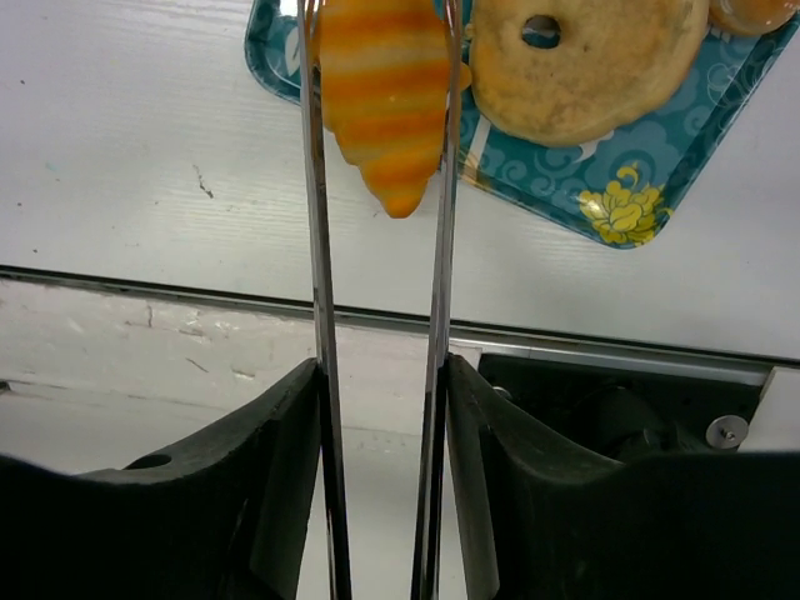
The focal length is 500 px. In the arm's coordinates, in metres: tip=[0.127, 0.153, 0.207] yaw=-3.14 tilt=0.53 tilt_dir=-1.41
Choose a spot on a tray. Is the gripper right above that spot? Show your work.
Tray: at (615, 188)
Going straight down, the gripper lands at: (420, 235)
Gap right in the picture: about 0.119 m
Gap up in the picture: about 0.031 m
Picture right, in the arm's axes = (cos(yaw), sin(yaw)) = (cos(-3.14), sin(-3.14)) = (-1.000, -0.002)
Picture up, in the arm's axes = (-sin(yaw), cos(yaw)) = (0.002, -1.000)
Move = gap right * picture right + gap up * picture up = 0.119 * (-1.000, -0.002) + 0.031 * (0.002, -1.000) = (-0.119, -0.031) m
Target = tip + move = (0.127, 0.153) + (-0.119, -0.031) = (0.008, 0.122) m
Distance to move = sqrt((-0.119)^2 + (-0.031)^2) = 0.123 m
Lined up (within 0.02 m)? 0.123 >= 0.02, so no
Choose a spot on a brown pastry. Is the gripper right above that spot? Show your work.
Brown pastry: at (618, 59)
Going straight down, the gripper lands at: (420, 235)
Gap right in the picture: about 0.096 m
Gap up in the picture: about 0.097 m
Picture right, in the arm's axes = (cos(yaw), sin(yaw)) = (cos(-3.14), sin(-3.14)) = (-1.000, -0.002)
Picture up, in the arm's axes = (-sin(yaw), cos(yaw)) = (0.002, -1.000)
Move = gap right * picture right + gap up * picture up = 0.096 * (-1.000, -0.002) + 0.097 * (0.002, -1.000) = (-0.096, -0.097) m
Target = tip + move = (0.127, 0.153) + (-0.096, -0.097) = (0.031, 0.056) m
Distance to move = sqrt((-0.096)^2 + (-0.097)^2) = 0.136 m
Lined up (within 0.02 m)? 0.136 >= 0.02, so no
